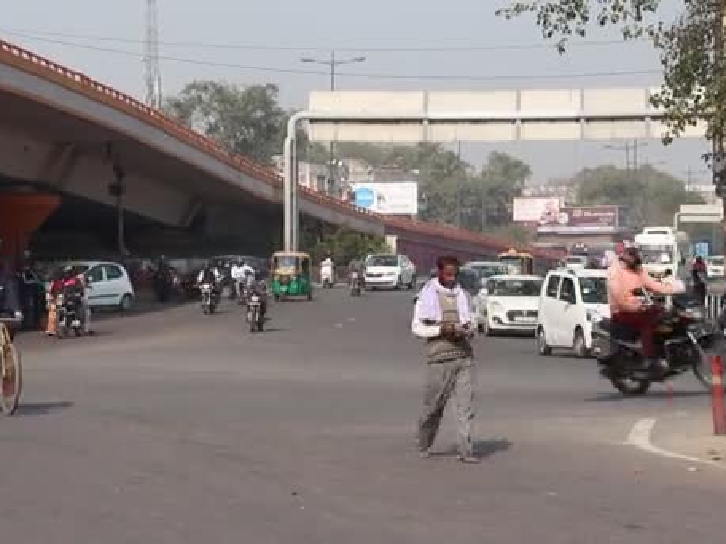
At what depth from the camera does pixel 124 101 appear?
167ft

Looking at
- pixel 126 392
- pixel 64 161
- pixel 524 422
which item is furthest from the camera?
pixel 64 161

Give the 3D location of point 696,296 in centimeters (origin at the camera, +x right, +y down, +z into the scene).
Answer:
(705, 52, 3415)

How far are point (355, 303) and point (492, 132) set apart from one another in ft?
33.0

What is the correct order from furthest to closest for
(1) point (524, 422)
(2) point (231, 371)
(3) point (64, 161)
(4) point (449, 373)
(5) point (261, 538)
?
(3) point (64, 161) > (2) point (231, 371) > (1) point (524, 422) > (4) point (449, 373) > (5) point (261, 538)

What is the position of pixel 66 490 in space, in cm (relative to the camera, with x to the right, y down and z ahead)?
(-200, 148, 1076)

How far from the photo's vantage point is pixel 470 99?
60673 mm

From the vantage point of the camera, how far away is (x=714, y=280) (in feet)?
221

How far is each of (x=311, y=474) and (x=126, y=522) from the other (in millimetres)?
2521

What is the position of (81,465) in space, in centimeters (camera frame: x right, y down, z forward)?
(-214, 147, 1215)

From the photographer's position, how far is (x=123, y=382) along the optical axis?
21915 millimetres

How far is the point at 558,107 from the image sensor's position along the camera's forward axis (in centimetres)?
5932

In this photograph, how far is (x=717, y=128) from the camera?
15967mm

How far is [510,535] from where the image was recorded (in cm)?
929

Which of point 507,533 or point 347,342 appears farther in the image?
point 347,342

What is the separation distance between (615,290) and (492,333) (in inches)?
692

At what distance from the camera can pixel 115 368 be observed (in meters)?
25.2

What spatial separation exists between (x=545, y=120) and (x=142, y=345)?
29.2 meters

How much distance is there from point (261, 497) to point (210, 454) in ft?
8.21

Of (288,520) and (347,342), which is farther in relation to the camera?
(347,342)

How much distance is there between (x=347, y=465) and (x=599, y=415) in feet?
16.9

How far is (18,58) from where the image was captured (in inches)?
1616
